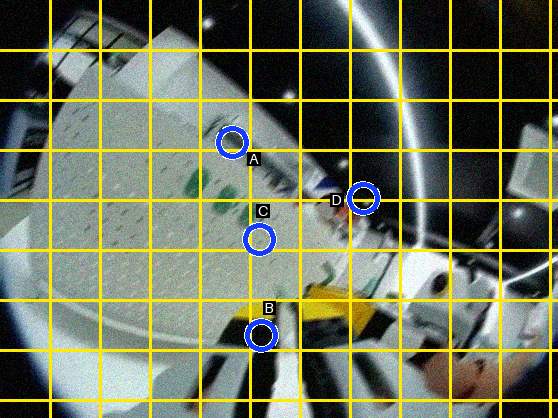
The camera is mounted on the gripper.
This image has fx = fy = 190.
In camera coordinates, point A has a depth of two hundred forty-nine centimetres.
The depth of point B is seven centimetres.
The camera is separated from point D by four hundred sixty-five centimetres.
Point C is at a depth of thirty-three centimetres.
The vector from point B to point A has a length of two hundred seventy-six centimetres.
